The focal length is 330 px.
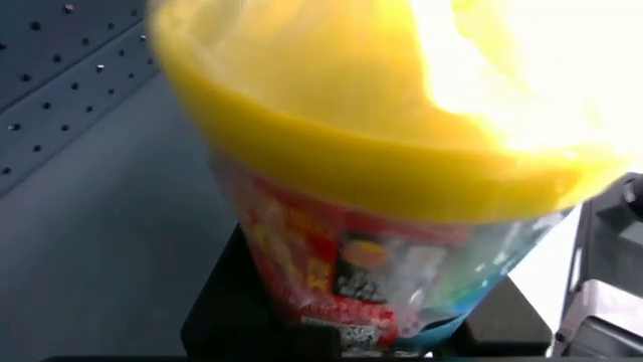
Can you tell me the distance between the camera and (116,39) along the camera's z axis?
288 mm

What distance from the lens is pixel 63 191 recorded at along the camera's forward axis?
9.84 inches

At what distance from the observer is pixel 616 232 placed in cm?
41.7

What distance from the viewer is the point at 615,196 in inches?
16.70

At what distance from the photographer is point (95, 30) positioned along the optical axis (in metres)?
0.270

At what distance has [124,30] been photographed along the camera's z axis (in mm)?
292

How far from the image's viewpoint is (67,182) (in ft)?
0.835

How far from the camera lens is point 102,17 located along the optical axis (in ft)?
0.893
